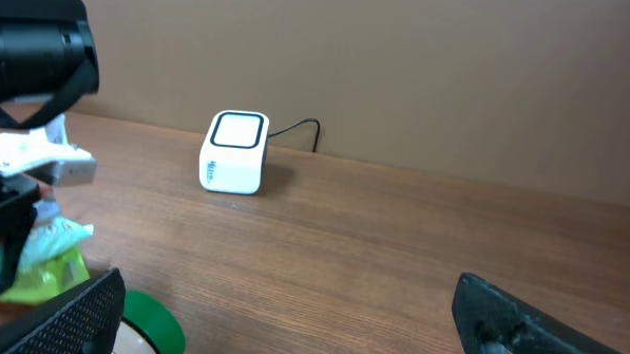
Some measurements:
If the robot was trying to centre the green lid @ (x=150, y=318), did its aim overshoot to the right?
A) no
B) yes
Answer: B
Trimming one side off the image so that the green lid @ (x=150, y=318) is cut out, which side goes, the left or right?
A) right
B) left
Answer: B
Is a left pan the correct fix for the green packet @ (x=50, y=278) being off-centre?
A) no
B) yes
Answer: B
